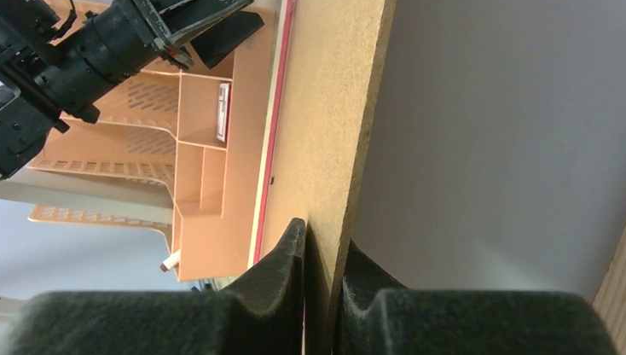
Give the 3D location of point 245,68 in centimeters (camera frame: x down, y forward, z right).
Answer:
(-12.1, 41.7, -7.5)

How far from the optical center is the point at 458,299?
0.03 meters

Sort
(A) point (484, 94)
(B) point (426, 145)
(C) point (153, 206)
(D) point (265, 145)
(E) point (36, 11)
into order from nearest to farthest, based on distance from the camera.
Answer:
(A) point (484, 94), (B) point (426, 145), (E) point (36, 11), (D) point (265, 145), (C) point (153, 206)

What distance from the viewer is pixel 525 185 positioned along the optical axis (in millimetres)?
158

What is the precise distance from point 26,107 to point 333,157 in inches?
13.37

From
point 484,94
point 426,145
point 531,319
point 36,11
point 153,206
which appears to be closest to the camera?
point 531,319

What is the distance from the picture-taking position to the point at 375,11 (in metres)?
0.09

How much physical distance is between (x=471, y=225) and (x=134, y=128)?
24.80 inches

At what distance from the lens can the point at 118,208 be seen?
465 millimetres

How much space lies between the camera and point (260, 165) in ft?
1.44

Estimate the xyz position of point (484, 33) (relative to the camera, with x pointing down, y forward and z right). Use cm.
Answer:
(-7.0, 17.9, 8.4)

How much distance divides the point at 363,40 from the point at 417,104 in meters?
0.14

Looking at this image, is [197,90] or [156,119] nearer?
[197,90]

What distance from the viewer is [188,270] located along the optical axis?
0.44 m

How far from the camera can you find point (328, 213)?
4.08 inches

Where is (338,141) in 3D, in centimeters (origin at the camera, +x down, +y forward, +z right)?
(-1.0, 10.5, 0.7)

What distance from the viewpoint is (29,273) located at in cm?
72.3

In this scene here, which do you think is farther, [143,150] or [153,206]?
[143,150]

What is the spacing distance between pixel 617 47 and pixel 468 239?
0.10m

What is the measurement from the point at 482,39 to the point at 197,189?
378mm

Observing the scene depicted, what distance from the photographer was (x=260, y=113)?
435 millimetres

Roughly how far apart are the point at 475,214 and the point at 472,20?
9.7 centimetres

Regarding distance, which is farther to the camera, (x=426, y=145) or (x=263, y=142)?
(x=263, y=142)
